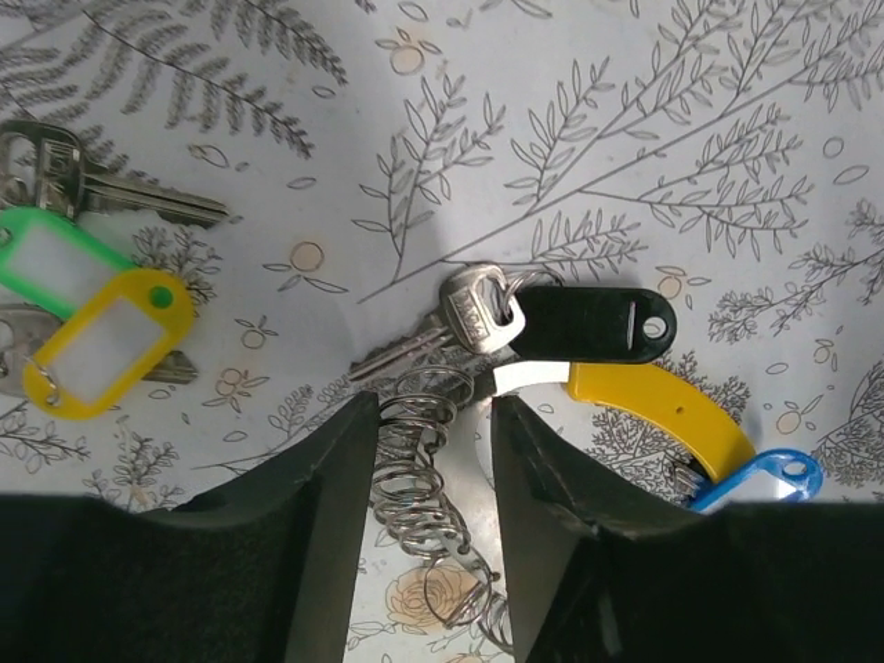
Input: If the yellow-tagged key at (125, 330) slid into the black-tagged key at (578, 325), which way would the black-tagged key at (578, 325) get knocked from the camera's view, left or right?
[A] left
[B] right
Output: [B] right
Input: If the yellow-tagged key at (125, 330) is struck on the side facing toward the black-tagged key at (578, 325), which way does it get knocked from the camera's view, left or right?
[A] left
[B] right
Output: [A] left
